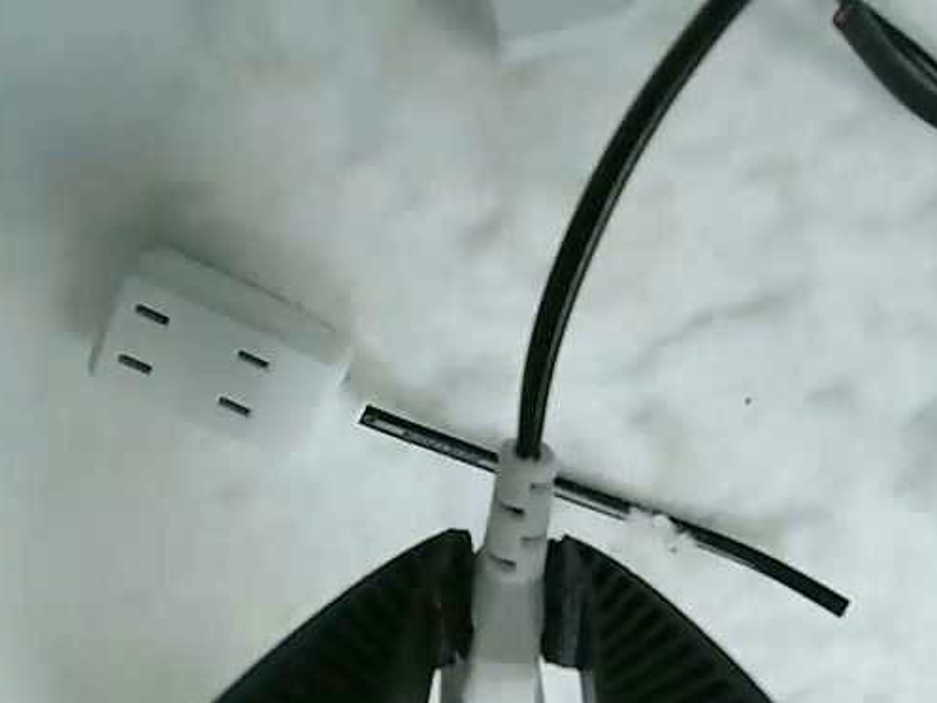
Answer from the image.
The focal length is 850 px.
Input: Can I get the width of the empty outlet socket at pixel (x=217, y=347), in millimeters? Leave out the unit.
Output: 33
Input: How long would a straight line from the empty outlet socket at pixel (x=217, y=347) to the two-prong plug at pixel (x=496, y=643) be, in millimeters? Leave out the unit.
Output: 106
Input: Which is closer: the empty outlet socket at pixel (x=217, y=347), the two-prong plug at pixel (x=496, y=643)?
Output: two-prong plug
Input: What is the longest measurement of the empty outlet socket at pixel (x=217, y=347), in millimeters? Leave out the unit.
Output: 48
